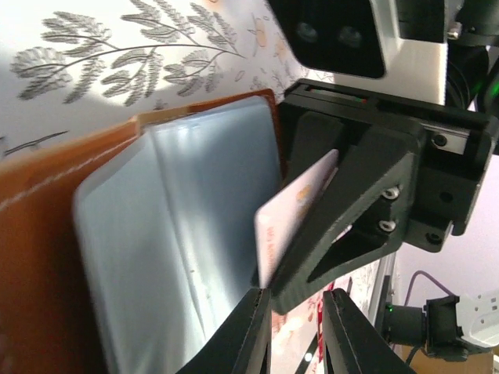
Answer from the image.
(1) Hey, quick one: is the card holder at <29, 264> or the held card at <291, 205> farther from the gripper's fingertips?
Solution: The card holder
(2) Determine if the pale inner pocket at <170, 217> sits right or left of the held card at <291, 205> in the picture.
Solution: Left
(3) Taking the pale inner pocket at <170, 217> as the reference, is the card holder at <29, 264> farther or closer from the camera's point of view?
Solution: Closer
